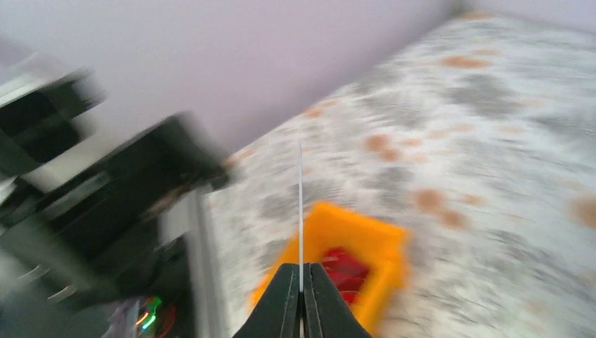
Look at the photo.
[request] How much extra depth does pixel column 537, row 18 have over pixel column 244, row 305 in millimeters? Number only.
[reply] 132
